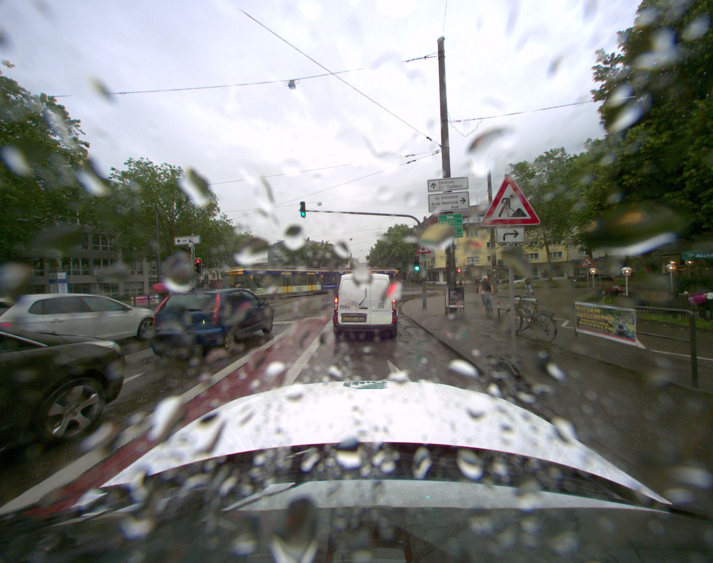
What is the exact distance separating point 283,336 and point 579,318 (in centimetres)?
714

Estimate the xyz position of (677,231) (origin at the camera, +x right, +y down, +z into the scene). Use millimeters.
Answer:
(16419, -2511, 13853)

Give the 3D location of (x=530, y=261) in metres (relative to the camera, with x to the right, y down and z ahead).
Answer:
(33.09, -3.62, 52.30)

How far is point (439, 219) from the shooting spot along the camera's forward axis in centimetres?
1153

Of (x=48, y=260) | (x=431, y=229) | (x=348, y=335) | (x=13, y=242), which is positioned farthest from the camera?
(x=48, y=260)

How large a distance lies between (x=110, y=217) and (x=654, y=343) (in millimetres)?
49149

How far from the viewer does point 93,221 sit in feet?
103

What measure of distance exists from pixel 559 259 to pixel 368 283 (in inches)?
2287

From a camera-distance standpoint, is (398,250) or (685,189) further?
(398,250)

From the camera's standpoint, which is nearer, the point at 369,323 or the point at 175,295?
the point at 175,295

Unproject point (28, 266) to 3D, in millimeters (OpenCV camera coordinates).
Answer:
(-42204, -1687, 33848)

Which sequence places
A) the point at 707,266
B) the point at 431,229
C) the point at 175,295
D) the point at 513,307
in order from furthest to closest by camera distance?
the point at 707,266 > the point at 431,229 > the point at 513,307 > the point at 175,295

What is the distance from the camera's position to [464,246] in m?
11.5

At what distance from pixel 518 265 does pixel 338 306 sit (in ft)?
183

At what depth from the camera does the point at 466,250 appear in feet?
37.5

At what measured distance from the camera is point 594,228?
23674 mm

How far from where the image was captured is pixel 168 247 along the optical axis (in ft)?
128

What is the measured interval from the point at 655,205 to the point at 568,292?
11228 mm

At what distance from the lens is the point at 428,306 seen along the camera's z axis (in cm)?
1512

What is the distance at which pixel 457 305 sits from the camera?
1153cm

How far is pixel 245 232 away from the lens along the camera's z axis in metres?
77.0

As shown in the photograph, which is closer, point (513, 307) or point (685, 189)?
point (513, 307)

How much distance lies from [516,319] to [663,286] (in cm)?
1757
